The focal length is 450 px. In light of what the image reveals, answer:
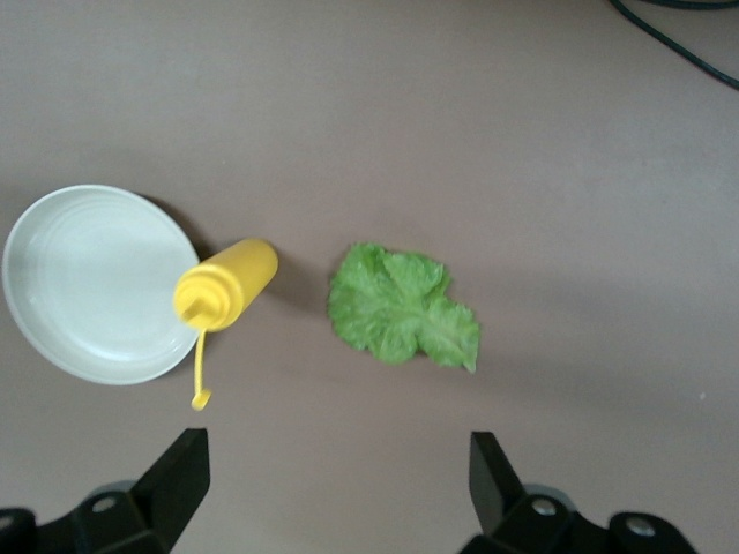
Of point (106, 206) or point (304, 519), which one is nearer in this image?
point (106, 206)

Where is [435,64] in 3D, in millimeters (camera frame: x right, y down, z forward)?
(56, -191, 394)

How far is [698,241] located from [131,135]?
546 mm

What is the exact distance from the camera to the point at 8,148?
426 mm

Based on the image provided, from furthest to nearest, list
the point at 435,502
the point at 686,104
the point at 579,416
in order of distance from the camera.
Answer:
the point at 435,502 > the point at 579,416 > the point at 686,104

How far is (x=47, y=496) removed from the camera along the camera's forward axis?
1.692ft

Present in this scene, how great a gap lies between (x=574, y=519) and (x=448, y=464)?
0.413 meters

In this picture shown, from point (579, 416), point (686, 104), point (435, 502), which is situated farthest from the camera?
point (435, 502)

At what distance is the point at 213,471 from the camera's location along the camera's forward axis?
1.640 feet

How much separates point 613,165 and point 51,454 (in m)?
0.667

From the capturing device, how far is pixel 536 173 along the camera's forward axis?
412 millimetres

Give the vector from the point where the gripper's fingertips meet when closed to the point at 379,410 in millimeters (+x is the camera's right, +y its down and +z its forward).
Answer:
(18, 80, 310)

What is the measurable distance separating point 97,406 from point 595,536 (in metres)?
0.530

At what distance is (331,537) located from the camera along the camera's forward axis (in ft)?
1.686

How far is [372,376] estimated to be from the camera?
466mm

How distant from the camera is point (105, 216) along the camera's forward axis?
42.8cm

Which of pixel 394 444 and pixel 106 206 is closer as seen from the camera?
pixel 106 206

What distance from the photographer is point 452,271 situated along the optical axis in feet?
1.433

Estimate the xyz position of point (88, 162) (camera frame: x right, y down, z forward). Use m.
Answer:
(-0.273, -0.112, 0.426)

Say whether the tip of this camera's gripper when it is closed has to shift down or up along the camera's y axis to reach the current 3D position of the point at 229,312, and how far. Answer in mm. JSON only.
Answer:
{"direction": "up", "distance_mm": 37}

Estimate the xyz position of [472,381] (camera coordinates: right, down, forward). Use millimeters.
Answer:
(104, 106, 462)

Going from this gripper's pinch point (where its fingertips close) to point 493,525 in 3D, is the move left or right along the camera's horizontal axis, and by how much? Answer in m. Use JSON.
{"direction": "right", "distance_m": 0.043}

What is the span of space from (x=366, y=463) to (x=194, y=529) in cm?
22.4

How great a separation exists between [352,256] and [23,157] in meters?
0.332

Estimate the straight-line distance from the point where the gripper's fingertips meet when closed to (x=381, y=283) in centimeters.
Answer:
27.0

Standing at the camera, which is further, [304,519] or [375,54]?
[304,519]

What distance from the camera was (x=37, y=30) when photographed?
401 mm
